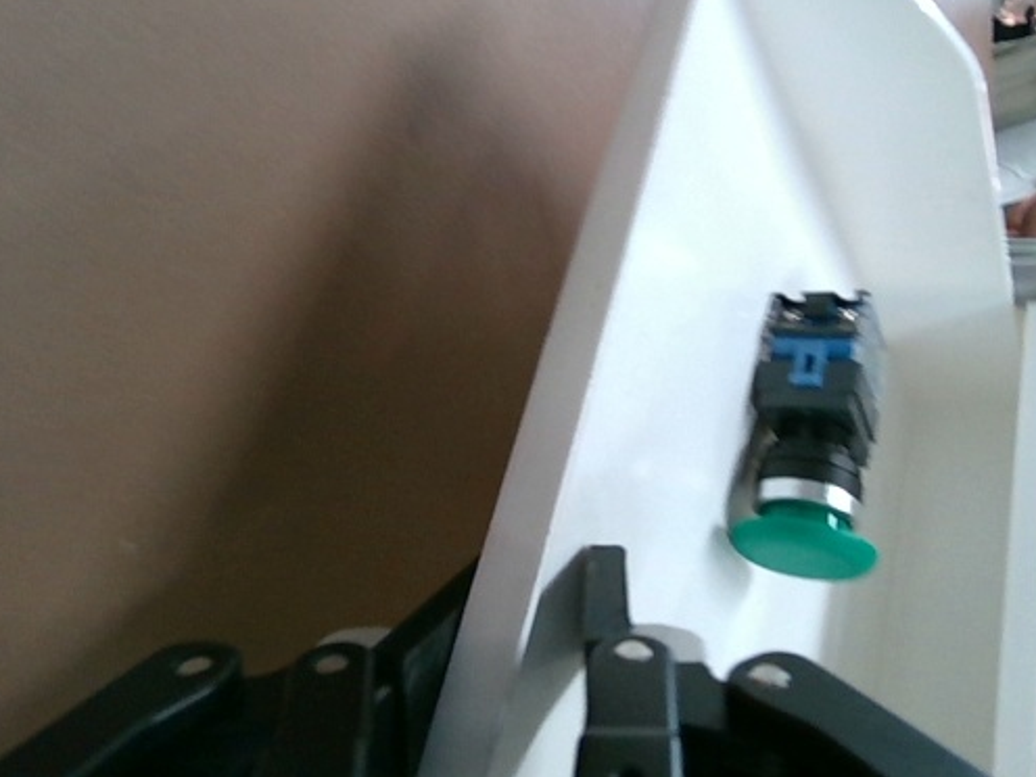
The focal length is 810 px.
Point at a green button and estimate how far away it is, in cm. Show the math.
Location: (792, 537)
Endpoints: (741, 523), (876, 557)
Size in pixels = √((876 - 741)² + (557 - 523)²) = 139 px
True size ≈ 3.7 cm
Depth = focal length × true size / size in pixels = 810 × 3.7 / 139 = 21.6 cm
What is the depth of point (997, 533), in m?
0.29
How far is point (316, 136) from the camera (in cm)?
20.8
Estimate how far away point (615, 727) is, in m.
0.10
